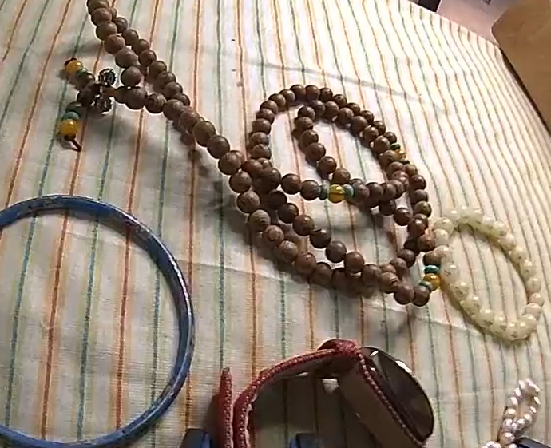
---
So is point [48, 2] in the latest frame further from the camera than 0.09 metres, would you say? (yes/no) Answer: Yes.
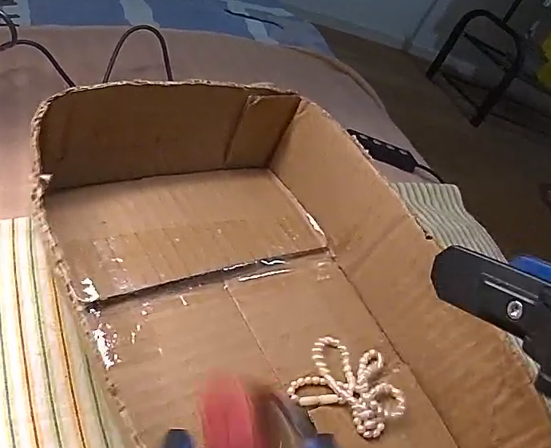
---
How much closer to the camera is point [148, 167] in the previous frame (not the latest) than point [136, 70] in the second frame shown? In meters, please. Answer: 0.240 metres.
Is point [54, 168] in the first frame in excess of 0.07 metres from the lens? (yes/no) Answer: Yes.
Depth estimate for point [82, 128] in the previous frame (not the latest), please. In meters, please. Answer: 0.147 metres.
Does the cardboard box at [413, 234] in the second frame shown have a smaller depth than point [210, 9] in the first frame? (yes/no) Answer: No.
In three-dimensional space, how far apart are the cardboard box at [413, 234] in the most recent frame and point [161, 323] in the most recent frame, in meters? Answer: 0.138 metres.
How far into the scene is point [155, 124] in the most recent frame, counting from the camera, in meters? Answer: 0.263 metres.
